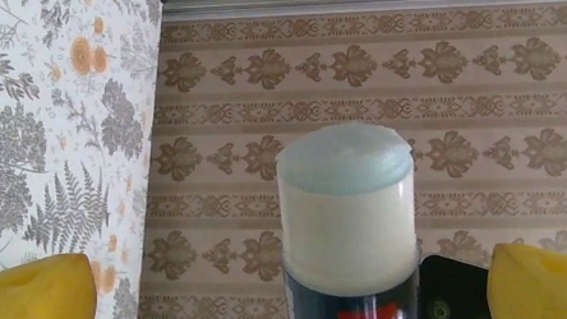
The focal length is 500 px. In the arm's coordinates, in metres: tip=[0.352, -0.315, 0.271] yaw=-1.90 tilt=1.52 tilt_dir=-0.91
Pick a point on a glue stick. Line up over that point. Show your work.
Glue stick: pixel (349, 250)
Where the gripper would land: left of the picture
Gap right in the picture ≈ -0.017 m (measured parallel to the ground, though from here the point appears right of the landing spot)
Gap up in the picture ≈ 0.000 m
Picture right, in the arm's axes = (cos(yaw), sin(yaw)) = (cos(-1.90), sin(-1.90)) = (-0.323, -0.946)
Picture up, in the arm's axes = (-sin(yaw), cos(yaw)) = (0.946, -0.323)
Move = gap right × picture right + gap up × picture up = -0.017 × (-0.323, -0.946) + 0.000 × (0.946, -0.323) = (0.005, 0.016) m
Goal = tip + move = (0.352, -0.315) + (0.005, 0.016) = (0.357, -0.299) m
Distance to move = √(0.005² + 0.016²) = 0.017 m
Lined up already (within 0.02 m)? 0.017 < 0.02, so yes
